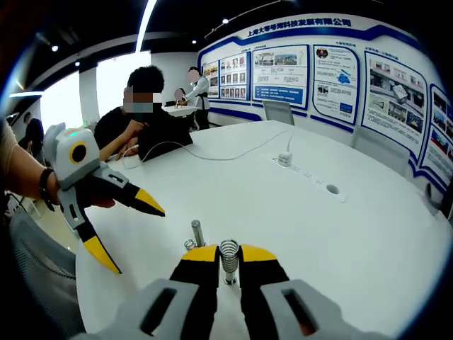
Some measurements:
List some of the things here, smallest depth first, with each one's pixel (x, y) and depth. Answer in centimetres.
1. metal rod: [230, 279], 14.7 cm
2. metal rod: [195, 224], 17.7 cm
3. white power adapter: [284, 159], 41.4 cm
4. black laptop: [165, 133], 49.5 cm
5. gray chair: [276, 110], 141.7 cm
6. blue white poster board: [280, 74], 192.0 cm
7. blue white poster board: [233, 72], 273.4 cm
8. blue white poster board: [210, 71], 338.4 cm

